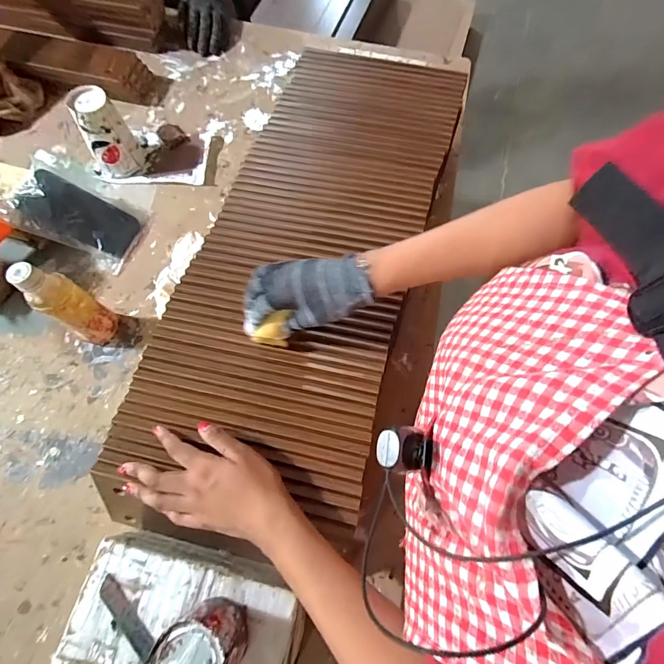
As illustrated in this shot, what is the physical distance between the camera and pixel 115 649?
37.0 centimetres

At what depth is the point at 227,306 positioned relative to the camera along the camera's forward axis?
19.72 inches

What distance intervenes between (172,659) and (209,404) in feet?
0.75

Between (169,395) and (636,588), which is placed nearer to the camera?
(636,588)

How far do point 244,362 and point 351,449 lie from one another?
16.7 cm

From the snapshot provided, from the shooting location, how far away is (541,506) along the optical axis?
0.526 ft

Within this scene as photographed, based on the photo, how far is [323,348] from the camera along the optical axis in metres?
0.47

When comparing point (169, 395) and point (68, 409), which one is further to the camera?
point (68, 409)

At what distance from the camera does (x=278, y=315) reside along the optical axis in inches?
16.87

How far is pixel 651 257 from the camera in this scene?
7.59 inches

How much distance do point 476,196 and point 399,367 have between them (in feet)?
5.54

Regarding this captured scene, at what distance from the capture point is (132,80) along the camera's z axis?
0.77 metres

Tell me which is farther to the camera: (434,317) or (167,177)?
(167,177)

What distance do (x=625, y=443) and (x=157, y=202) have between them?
0.75m

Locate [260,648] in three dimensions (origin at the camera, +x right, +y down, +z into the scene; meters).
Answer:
(-0.069, 0.308, 0.366)

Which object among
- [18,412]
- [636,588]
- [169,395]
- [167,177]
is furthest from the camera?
[167,177]

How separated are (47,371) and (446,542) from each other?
0.63 metres

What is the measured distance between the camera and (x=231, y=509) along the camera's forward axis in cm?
36.0

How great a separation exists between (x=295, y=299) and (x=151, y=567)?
1.041 ft

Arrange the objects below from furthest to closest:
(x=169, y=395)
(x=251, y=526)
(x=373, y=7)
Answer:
(x=373, y=7)
(x=169, y=395)
(x=251, y=526)

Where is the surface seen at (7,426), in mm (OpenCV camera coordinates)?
(-469, 138, 546)

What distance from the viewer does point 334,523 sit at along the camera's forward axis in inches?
15.75

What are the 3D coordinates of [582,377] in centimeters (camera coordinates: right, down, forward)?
(11.3, 2.1, 17.0)
